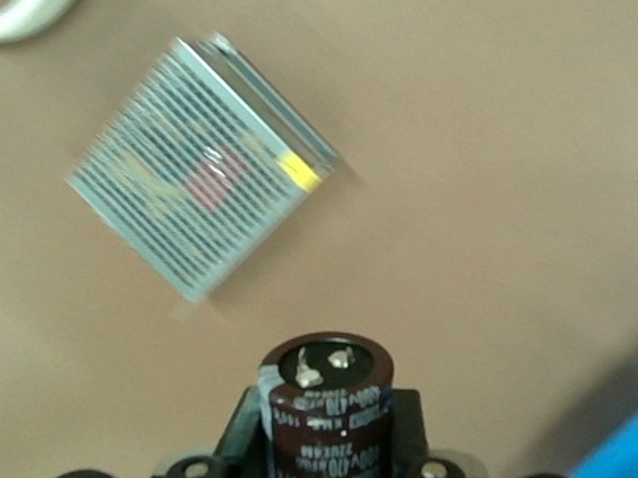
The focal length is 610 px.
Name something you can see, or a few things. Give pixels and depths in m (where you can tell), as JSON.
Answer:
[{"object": "metal mesh box", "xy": [198, 182]}, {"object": "dark brown capacitor", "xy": [327, 434], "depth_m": 0.128}]

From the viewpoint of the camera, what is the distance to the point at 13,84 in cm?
39.0

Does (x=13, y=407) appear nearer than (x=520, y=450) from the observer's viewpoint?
No

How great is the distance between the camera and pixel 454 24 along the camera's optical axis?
312mm

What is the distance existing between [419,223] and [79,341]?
0.819ft

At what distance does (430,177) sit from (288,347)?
8.39 inches

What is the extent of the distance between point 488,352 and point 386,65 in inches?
7.01

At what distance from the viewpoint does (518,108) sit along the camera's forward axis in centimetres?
31.6

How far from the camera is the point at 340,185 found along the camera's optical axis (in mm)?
354

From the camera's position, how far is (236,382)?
1.353 feet

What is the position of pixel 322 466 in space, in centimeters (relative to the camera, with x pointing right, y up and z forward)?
(0.1, -4.8, 13.0)

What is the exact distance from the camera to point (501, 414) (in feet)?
1.218

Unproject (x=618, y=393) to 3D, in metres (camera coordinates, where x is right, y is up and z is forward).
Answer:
(0.176, -0.091, 0.349)

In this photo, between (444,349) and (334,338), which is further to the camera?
(444,349)

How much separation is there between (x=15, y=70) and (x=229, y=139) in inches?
6.40

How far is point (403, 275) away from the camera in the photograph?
1.182 feet

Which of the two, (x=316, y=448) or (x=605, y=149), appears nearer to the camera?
(x=316, y=448)

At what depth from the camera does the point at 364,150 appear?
34.4 centimetres
